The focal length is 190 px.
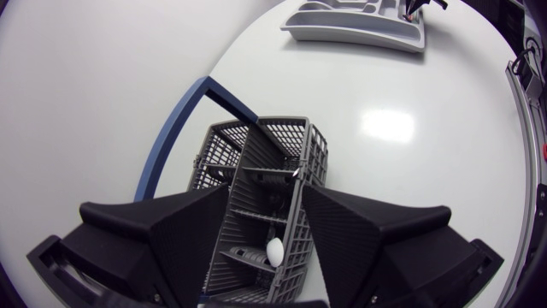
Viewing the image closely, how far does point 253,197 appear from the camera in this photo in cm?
23.1

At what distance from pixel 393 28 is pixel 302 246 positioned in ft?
1.549

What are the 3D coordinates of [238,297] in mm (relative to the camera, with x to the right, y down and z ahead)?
(-31, 181, 167)

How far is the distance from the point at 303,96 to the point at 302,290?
13.47 inches

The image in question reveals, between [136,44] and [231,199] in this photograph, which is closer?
[231,199]

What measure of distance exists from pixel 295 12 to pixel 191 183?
0.502 meters

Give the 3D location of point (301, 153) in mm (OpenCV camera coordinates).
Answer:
(34, 13, 182)

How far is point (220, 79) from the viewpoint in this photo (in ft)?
1.852

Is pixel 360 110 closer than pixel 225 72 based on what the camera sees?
Yes

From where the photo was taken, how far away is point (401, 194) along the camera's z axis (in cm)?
21.1

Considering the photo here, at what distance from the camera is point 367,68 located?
1.086ft

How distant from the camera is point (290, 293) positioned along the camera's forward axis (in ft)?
0.545

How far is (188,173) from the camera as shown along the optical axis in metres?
0.430

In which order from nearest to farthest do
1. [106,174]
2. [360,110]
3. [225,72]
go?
[360,110], [106,174], [225,72]

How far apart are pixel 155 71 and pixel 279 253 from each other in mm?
562

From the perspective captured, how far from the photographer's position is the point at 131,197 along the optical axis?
47.7 cm

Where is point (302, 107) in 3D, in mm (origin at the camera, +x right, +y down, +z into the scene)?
(70, -62, 363)

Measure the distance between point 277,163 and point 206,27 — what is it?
1.872 feet

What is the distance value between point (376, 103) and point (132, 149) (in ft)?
2.006

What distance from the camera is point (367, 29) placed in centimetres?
37.3

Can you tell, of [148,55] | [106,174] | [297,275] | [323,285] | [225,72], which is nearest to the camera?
[297,275]

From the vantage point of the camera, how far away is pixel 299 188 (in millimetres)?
170

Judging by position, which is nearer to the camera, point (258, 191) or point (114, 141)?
point (258, 191)
